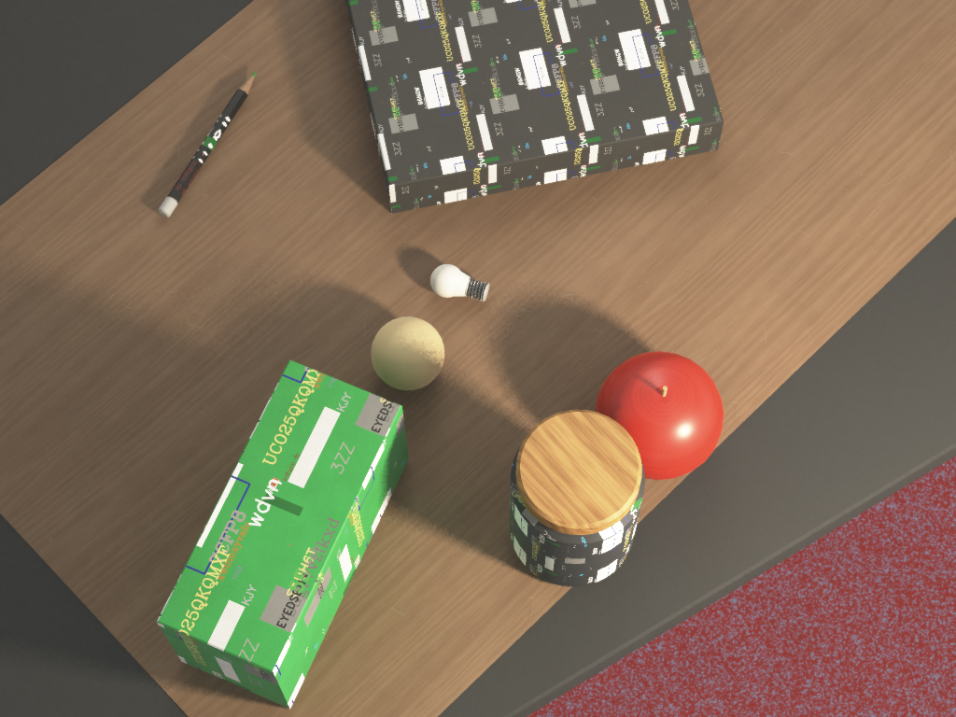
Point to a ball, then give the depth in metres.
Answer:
(407, 353), 1.135 metres

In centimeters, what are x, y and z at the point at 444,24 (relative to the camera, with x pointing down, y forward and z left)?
(-20.5, 121.9, 2.0)

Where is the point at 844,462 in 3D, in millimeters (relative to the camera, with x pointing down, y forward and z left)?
(60, 1152, -212)

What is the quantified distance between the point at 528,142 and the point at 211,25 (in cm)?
22.9

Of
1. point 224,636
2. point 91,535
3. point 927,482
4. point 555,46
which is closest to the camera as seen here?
point 224,636

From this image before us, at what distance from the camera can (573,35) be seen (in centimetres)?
121.6

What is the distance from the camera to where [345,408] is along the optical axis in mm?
1070

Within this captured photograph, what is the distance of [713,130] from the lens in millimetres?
1201

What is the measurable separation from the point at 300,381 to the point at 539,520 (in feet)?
0.50

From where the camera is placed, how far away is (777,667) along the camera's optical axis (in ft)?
6.62

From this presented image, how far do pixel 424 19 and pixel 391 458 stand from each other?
29.0 centimetres

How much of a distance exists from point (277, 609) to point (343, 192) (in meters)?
0.30

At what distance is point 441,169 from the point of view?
1182 millimetres

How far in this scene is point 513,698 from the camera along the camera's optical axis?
1.10 metres

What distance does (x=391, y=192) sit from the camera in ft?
3.89

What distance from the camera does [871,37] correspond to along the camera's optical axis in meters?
1.26

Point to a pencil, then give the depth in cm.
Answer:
[205, 148], 122.2 cm

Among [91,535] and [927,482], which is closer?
[91,535]

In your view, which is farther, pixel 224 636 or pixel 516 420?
pixel 516 420
